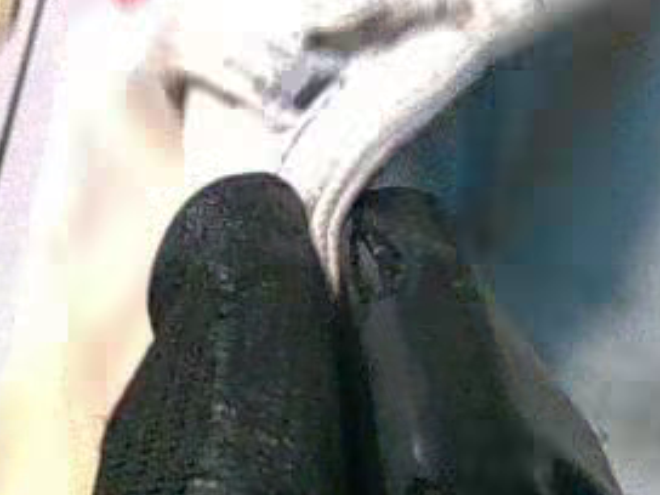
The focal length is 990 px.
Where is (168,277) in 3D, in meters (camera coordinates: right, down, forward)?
(-0.013, 0.002, 0.077)

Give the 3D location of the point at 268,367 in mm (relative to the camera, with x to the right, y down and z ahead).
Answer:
(-4, 8, 66)

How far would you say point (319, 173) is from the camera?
89mm

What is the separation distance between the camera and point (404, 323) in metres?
0.071

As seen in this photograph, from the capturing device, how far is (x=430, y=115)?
0.090m

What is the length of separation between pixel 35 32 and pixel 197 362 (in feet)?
2.050

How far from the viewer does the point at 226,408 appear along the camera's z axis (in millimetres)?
62

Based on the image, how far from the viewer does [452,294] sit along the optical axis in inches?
2.86

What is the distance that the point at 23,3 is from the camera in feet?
2.242

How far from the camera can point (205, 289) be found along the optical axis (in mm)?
72

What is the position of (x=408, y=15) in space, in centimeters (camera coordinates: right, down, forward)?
(0.8, -2.4, 10.2)

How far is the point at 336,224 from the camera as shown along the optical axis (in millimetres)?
85

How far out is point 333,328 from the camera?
0.075 metres

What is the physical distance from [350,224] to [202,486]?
0.031 m

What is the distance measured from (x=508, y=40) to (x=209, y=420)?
5.0 cm
